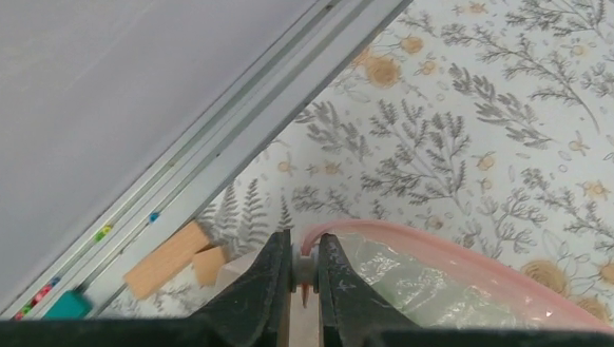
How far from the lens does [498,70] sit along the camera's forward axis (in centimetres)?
40.1

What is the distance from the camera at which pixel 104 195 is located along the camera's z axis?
1.395 feet

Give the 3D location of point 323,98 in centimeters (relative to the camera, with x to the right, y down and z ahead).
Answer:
(1.5, -6.7, 41.2)

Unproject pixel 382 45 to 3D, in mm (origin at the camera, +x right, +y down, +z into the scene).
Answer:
(69, -117, 419)

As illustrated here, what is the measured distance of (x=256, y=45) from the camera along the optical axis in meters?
0.452

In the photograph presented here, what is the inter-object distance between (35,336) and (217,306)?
0.054m

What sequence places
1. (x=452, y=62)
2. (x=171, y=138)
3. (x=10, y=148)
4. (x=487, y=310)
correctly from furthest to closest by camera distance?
(x=171, y=138) > (x=452, y=62) > (x=487, y=310) > (x=10, y=148)

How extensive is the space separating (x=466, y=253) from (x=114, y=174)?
31.8cm

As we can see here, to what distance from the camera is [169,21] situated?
343 millimetres

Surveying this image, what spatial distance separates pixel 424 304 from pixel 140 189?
27.3 centimetres

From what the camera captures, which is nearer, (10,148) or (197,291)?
(10,148)

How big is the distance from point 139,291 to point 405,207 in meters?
0.230

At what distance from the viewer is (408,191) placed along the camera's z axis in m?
0.380

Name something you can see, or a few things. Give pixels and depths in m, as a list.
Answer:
- pinkish zipper strip (453, 255): 0.360 m

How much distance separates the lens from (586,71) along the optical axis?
392mm

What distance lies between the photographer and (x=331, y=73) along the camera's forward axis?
42.1 cm

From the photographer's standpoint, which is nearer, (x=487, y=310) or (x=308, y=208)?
(x=487, y=310)

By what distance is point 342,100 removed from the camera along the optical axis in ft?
1.342
